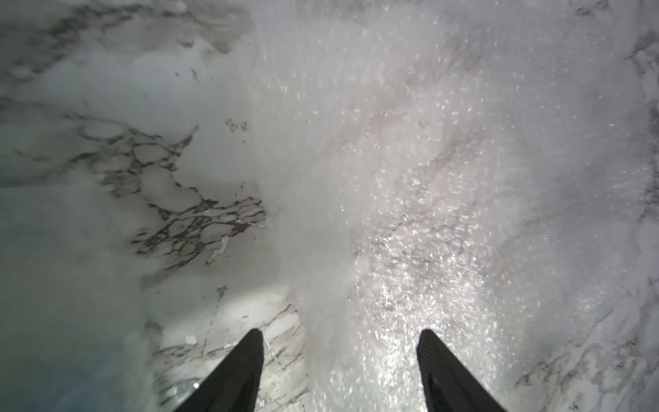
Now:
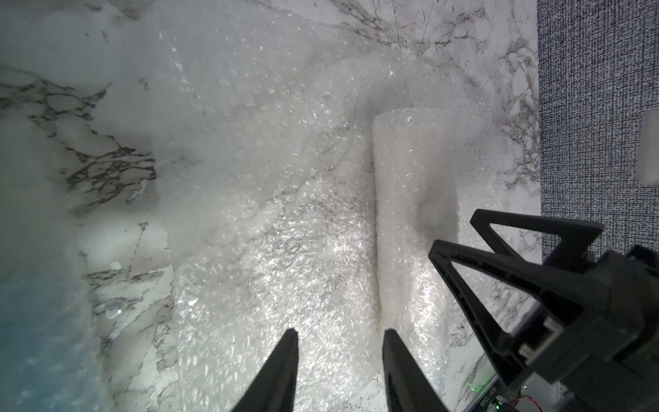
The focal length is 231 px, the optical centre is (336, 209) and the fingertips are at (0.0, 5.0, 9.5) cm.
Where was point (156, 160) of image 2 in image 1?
[238, 212]
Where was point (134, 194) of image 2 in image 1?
[214, 254]
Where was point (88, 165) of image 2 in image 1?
[170, 223]
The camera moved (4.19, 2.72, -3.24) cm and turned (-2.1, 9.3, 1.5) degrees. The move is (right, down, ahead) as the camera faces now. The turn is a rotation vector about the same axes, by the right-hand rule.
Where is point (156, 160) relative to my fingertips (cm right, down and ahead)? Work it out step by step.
Match in image 1: (238, 212)
Lens distortion: small
Corrected for the turn = (238, 212) rotated by (2.1, -9.3, -1.5) degrees = (190, 207)
Shift in y = 207 − 160 = 47 px
Pixels from centre = 207 − 209 = -2 px
Depth = (focal length × move down − pixels from centre × move ahead) ÷ shift = (231 × 2.72 − (-2) × (-3.24)) ÷ 47 = (628.32 − 6.48) ÷ 47 = 621.84 ÷ 47 = 13.2 cm
Right of the camera ≈ -10.4 cm
Down from the camera ≈ -2.7 cm
From the fingertips = (right, down, depth) − fingertips = (-10.4, -2.7, 13.2) − (0.0, 5.0, 9.5) = (-10.4, -7.7, 3.7) cm
Between the fingers? no
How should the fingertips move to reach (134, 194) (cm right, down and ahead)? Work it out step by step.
Match in image 1: (214, 254)
Lens distortion: small
Corrected for the turn = (214, 254) rotated by (2.1, -9.3, -1.5) degrees = (163, 254)
Shift in y = 254 − 194 = 60 px
Pixels from centre = 254 − 209 = 45 px
Depth = (focal length × move down − pixels from centre × move ahead) ÷ shift = (231 × 2.72 − 45 × (-3.24)) ÷ 60 = (628.32 − (-145.8)) ÷ 60 = 774.12 ÷ 60 = 12.9 cm
Right of the camera = (x − centre x) × depth ÷ focal length = (134 − 336) × 12.9 ÷ 231 = -11.3 cm
Down from the camera = (y − centre y) × depth ÷ focal length = (194 − 209) × 12.9 ÷ 231 = -0.8 cm
From the fingertips = (right, down, depth) − fingertips = (-11.3, -0.8, 12.9) − (0.0, 5.0, 9.5) = (-11.3, -5.8, 3.4) cm
Between the fingers? no
